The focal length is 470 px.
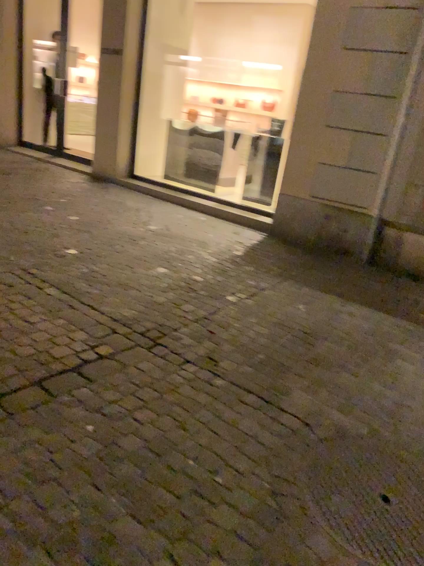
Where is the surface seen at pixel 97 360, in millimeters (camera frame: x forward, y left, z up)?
(2453, 598, -438)

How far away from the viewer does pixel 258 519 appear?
5.38 feet

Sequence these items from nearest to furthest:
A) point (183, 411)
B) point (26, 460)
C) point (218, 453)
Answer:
1. point (26, 460)
2. point (218, 453)
3. point (183, 411)

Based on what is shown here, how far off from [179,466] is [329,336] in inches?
64.8

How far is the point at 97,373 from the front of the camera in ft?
7.65

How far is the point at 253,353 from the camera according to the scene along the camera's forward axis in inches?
110

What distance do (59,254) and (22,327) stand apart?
1.30 m

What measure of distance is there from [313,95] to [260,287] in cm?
243

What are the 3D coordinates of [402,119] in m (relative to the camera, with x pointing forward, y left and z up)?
(4.37, -1.78, 1.47)

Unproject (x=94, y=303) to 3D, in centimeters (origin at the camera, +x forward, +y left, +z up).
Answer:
(310, 77, -17)

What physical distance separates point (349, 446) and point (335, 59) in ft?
12.8

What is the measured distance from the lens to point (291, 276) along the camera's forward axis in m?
4.13

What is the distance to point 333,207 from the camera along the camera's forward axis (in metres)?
4.92

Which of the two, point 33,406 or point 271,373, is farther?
point 271,373

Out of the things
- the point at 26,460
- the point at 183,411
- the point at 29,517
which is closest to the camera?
the point at 29,517

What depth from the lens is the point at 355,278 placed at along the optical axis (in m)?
4.32

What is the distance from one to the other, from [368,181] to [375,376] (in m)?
2.52

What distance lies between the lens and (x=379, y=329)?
11.0ft

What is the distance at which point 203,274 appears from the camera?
388cm

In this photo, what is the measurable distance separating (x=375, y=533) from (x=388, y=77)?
13.1ft

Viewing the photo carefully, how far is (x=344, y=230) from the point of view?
489 cm

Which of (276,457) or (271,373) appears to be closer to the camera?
(276,457)

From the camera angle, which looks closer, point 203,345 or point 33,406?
point 33,406
